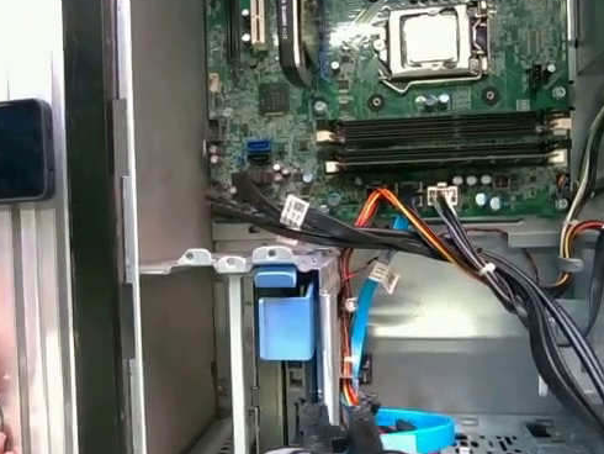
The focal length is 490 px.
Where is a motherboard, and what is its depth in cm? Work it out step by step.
Pixel: (396, 61)
Edge pixels: (208, 76), (568, 76)
Size in the image = 568 - 208 = 360 px
Actual size ~ 24.3 cm
Distance = focal length * actual size / size in the image = 490 * 24.3 / 360 = 33.1 cm
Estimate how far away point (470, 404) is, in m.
0.35
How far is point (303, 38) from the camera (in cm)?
27.7
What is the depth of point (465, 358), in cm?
34.7
